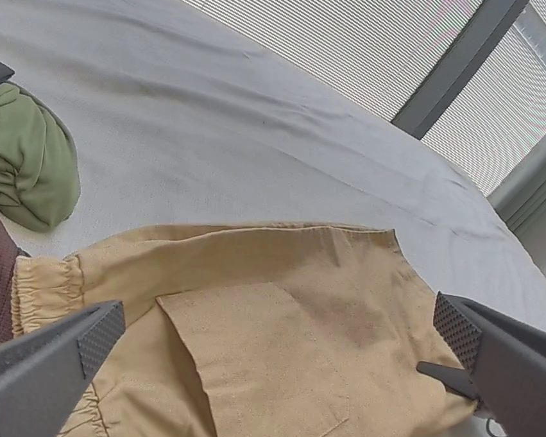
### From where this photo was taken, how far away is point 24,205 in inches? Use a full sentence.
The camera sees point 24,205 at a depth of 8.3 in.

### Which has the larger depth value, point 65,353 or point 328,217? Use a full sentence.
Between point 65,353 and point 328,217, the one lying at greater depth is point 328,217.

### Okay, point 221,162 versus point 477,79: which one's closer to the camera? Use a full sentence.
Looking at point 221,162 and point 477,79, what sits nearer the lens is point 221,162.

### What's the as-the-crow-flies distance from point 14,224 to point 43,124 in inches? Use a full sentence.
The distance separating point 14,224 and point 43,124 is roughly 3.2 in.

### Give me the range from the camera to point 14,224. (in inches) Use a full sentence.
From where the picture was taken, point 14,224 is about 8.3 in away.

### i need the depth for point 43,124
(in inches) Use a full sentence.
The depth at point 43,124 is 9.0 in.

